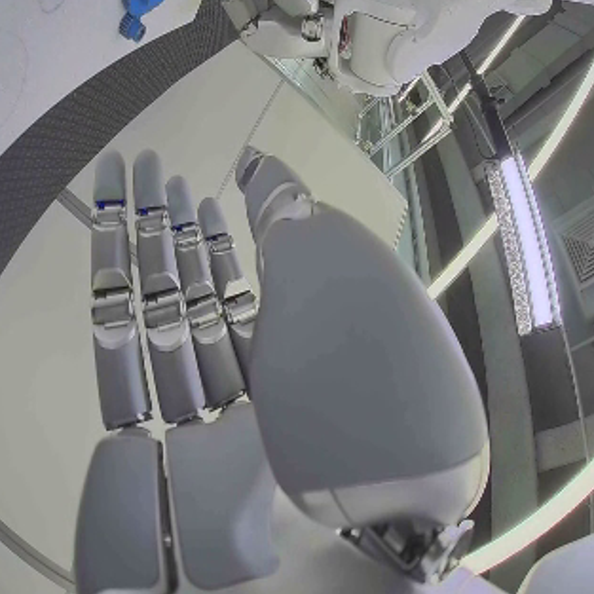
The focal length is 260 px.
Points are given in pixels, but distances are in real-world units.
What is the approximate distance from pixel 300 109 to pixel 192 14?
81.1 cm

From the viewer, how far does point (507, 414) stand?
4.309ft

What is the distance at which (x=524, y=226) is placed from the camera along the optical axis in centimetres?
47.1

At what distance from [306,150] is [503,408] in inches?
70.10

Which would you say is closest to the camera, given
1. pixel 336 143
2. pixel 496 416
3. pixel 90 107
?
pixel 90 107

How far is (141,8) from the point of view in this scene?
0.14m

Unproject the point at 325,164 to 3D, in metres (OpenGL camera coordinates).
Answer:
(0.127, 0.468, -1.059)

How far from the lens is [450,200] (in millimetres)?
2018

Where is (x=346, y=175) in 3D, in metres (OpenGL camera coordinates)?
(0.231, 0.445, -1.110)

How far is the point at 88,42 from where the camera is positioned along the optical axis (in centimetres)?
12.5

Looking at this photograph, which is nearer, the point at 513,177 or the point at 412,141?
the point at 513,177

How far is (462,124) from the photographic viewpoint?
200.4cm

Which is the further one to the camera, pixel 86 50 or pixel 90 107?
pixel 90 107

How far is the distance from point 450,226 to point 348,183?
1414 millimetres

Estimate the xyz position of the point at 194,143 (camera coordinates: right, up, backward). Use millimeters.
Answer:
(-390, 451, -837)

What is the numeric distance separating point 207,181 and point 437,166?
228.2 cm

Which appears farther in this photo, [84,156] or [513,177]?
[513,177]

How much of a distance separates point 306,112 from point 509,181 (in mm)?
830

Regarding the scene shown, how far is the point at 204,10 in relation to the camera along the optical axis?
0.28 metres

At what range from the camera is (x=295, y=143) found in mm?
991

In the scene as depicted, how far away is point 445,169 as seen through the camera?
6.910 feet

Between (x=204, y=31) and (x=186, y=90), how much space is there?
0.56 meters

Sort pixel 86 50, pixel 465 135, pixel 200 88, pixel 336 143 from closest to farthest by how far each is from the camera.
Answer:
pixel 86 50
pixel 200 88
pixel 336 143
pixel 465 135
